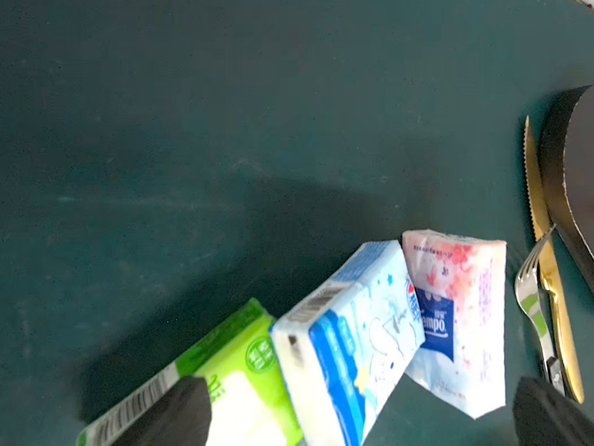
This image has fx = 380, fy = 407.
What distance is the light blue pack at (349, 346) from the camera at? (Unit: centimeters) That's 14.1cm.
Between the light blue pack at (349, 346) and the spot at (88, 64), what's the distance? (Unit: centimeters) approx 13.6cm
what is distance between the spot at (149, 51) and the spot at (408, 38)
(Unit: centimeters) The distance is about 13.2cm.
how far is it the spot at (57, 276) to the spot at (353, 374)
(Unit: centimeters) Somewhere around 11.0cm.
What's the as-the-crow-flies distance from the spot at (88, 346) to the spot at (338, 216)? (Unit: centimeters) About 11.1cm, straight-line.
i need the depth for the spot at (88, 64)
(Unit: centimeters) The depth is 15.0cm.
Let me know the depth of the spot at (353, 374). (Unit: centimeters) 14.1cm.
